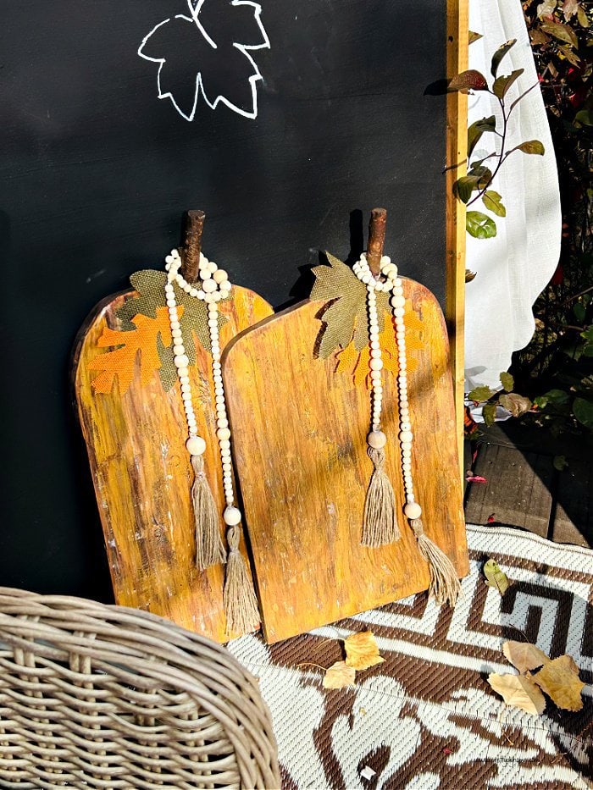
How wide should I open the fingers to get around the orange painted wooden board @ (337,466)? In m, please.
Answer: Probably around 0.27 metres.
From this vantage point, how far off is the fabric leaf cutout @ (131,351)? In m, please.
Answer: It's roughly 1.33 metres from the lens.
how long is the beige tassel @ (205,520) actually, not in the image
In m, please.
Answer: Best guess, 0.13 metres.
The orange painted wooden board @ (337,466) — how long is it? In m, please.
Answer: Estimated 0.39 metres.
